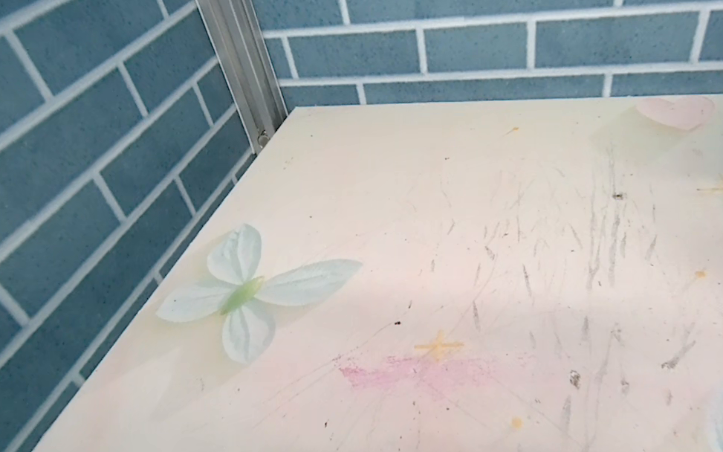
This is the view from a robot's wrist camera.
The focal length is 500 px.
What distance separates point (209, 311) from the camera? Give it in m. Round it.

I'd say 0.29 metres.

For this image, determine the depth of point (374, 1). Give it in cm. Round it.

Roughly 43 centimetres.

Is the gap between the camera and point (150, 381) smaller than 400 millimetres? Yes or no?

Yes

